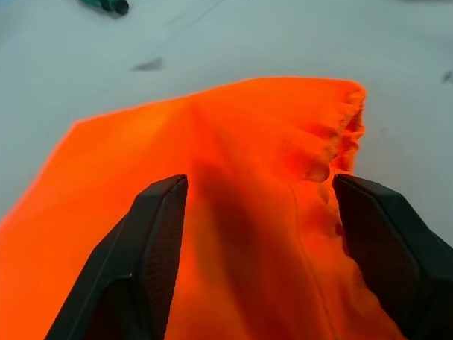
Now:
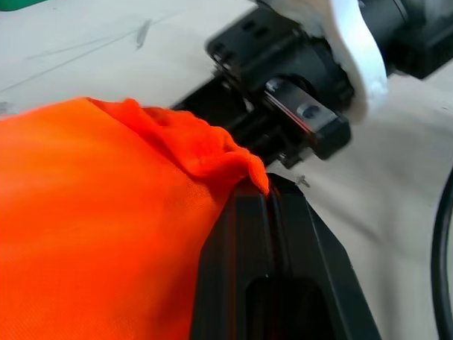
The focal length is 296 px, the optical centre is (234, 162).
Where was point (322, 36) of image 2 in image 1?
out of view
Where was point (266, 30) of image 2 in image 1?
out of view
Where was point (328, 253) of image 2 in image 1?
on the gripper
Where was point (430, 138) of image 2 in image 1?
out of view
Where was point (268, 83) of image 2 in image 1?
out of view
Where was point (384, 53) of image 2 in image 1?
out of view
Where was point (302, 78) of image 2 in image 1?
out of view
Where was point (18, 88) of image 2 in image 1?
[165, 47]
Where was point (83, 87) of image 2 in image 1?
[216, 35]
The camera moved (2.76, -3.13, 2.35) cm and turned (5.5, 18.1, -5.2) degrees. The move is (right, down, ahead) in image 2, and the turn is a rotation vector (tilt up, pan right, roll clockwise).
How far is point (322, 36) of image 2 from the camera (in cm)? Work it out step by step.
Match in image 1: out of view, so can't triangulate
Depth ≈ 9.9 cm
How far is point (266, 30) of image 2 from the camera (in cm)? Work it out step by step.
Match in image 1: out of view, so can't triangulate
Depth ≈ 10.4 cm
